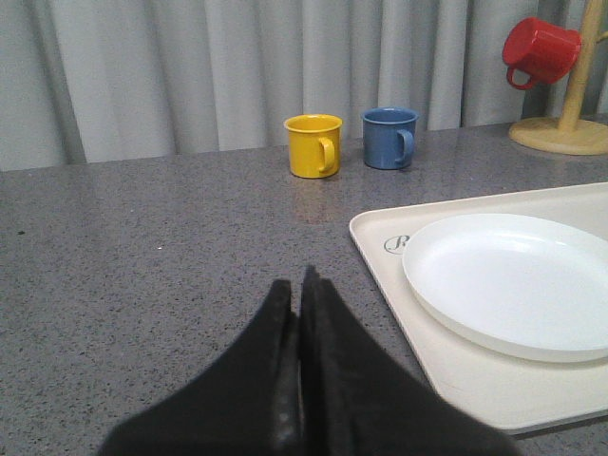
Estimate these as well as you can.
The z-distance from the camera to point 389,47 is 28.0in.
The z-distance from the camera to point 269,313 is 4.0in.
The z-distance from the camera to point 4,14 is 23.7in.
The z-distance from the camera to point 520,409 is 11.0in.
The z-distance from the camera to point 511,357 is 12.4in.
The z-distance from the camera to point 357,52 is 28.2in.
